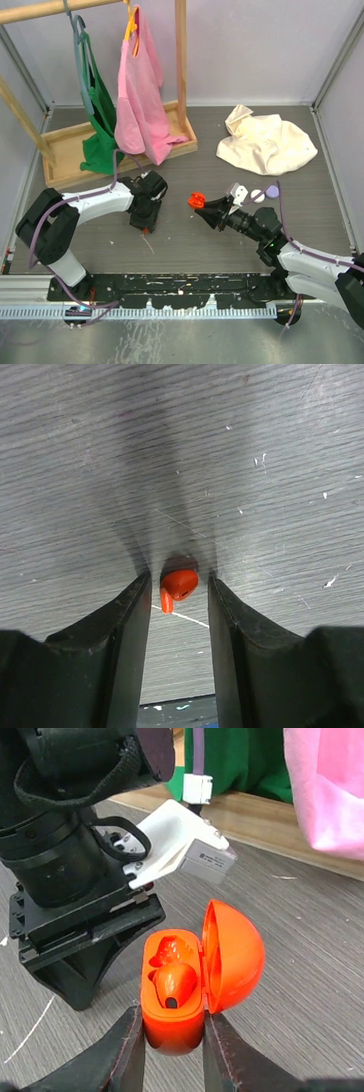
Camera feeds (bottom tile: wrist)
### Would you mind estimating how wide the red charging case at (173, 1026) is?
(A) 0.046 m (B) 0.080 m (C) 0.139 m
A

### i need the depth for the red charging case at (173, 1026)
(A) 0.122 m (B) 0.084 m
A

